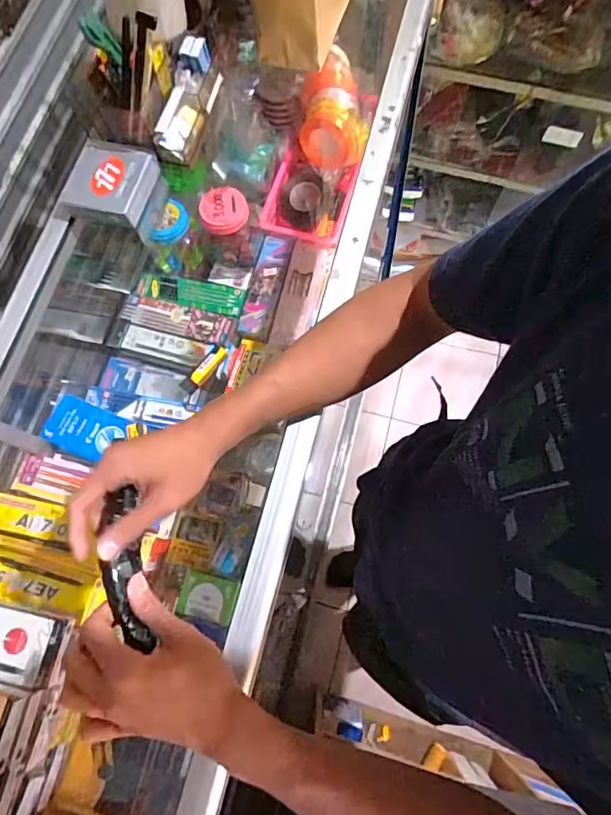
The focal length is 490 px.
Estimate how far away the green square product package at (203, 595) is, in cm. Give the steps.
Endpoints: (179, 591), (235, 603)
Physical size ≈ 9.8 cm
Apparent size = sqrt((235 - 179)^2 + (603 - 591)^2) = 57 px
Depth = focal length * physical size / apparent size = 490 * 9.8 / 57 = 84.2 cm
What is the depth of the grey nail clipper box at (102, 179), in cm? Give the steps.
Endpoints: (72, 169), (153, 193)
Physical size ≈ 9.8 cm
Apparent size = sqrt((153 - 72)^2 + (193 - 169)^2) = 84 px
Depth = focal length * physical size / apparent size = 490 * 9.8 / 84 = 57.2 cm
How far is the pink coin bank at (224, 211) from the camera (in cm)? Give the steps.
Endpoints: (198, 211), (249, 211)
Physical size ≈ 7.4 cm
Apparent size = 249 - 198 = 51 px
Depth = focal length * physical size / apparent size = 490 * 7.4 / 51 = 71.1 cm
